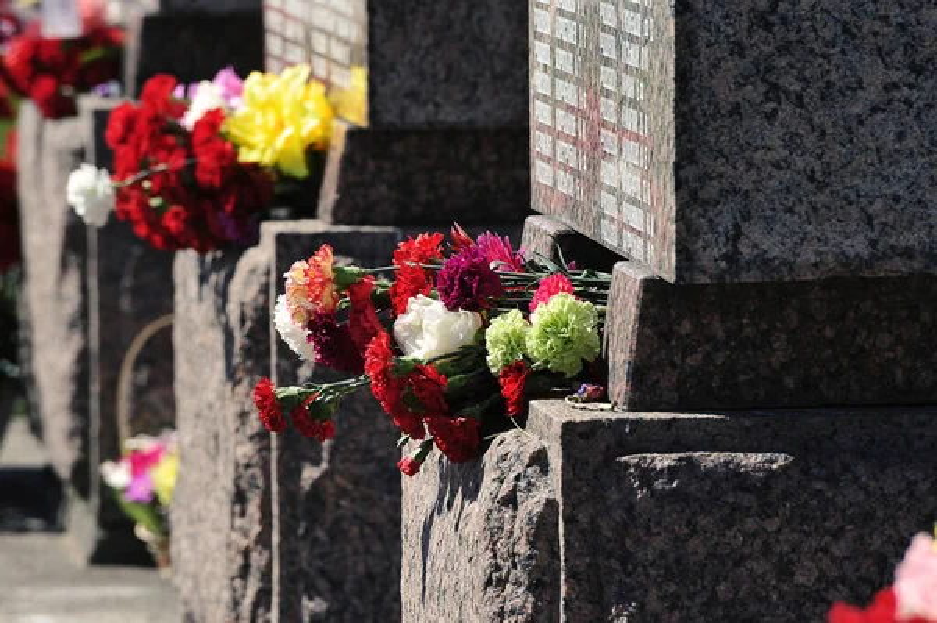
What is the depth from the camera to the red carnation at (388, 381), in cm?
445.6
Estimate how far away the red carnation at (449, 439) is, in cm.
440.8
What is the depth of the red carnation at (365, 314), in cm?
469.7
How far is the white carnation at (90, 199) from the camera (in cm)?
762.8
